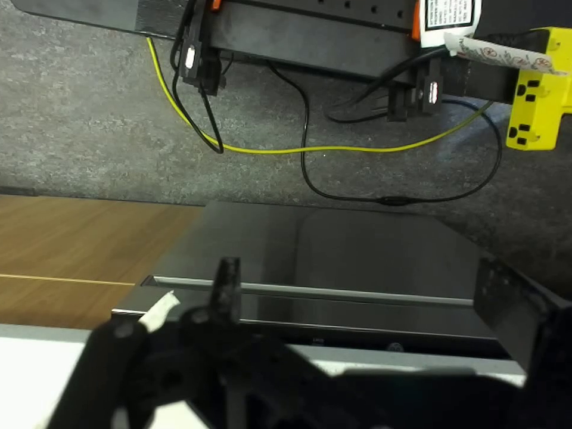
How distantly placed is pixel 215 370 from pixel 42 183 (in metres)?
1.342

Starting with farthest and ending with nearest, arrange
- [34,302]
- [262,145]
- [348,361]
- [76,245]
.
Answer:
[262,145] > [76,245] > [34,302] > [348,361]

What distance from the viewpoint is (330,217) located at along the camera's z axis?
1.047 m

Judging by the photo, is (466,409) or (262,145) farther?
(262,145)

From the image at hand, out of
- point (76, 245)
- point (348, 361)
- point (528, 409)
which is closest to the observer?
point (528, 409)

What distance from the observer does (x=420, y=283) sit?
2.015 ft

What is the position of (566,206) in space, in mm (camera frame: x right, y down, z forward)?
(788, -23, 1257)

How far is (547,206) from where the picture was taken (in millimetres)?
1257

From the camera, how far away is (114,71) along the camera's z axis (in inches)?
46.25

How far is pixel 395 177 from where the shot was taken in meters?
1.235

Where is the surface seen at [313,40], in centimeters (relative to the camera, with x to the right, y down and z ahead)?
(2.8, -17.9, 45.1)

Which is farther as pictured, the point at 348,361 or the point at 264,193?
the point at 264,193

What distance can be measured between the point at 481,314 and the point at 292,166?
42.75 inches

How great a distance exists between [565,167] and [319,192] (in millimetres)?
678

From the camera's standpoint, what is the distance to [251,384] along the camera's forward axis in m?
0.088

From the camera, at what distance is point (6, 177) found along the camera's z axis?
4.077 ft

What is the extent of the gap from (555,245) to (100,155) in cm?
132.5

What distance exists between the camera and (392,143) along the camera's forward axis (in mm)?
1213

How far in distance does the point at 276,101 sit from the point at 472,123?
53.4 centimetres

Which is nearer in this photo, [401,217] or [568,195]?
[401,217]

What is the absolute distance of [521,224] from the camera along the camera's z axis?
1.269 metres

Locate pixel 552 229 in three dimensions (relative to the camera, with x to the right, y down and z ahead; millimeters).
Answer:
(759, 43, 1274)

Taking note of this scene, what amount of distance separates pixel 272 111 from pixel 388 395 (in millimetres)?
1150
